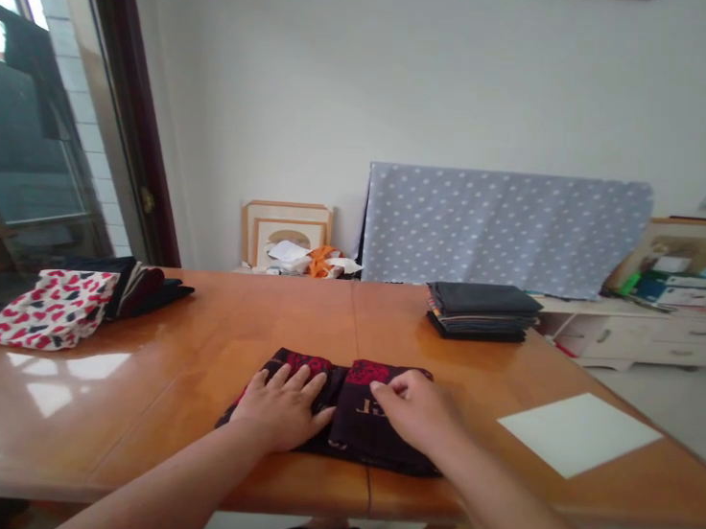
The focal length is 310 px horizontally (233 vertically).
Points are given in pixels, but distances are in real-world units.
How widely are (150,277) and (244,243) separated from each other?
1.08 m

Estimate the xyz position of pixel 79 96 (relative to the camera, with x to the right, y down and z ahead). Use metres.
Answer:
(-1.049, -0.847, 1.196)

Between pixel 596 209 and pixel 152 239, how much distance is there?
2.12m

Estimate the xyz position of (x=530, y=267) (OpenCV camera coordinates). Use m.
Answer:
(0.917, 0.031, 1.663)

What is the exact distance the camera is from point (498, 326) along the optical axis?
665mm

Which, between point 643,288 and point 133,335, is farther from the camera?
point 643,288

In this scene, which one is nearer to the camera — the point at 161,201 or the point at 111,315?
the point at 111,315

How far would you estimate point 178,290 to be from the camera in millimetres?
767

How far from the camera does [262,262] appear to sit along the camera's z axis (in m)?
1.73

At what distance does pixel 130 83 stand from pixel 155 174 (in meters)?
0.40

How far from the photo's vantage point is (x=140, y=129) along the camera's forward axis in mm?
1233

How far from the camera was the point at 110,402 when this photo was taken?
39.2 centimetres

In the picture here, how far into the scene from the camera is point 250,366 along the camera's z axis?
511 millimetres

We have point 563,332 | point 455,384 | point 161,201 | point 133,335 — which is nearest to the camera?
point 455,384

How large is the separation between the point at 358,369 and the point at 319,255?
112.0 centimetres

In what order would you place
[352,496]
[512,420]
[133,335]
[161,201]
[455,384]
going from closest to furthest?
[352,496]
[512,420]
[455,384]
[133,335]
[161,201]

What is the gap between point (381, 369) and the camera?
0.48 m

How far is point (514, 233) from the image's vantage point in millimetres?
1580

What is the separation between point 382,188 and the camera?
1424 mm

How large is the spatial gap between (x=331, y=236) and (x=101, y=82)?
1.17 m

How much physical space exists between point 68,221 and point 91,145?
29.91 inches

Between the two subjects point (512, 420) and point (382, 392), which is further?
point (512, 420)

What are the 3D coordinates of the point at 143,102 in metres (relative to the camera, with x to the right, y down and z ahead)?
(-0.807, -0.821, 1.214)
